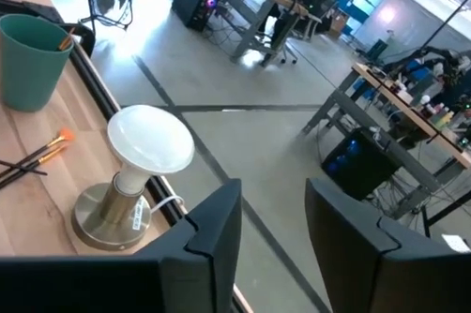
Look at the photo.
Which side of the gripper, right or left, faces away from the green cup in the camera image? right
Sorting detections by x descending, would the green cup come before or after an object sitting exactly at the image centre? after
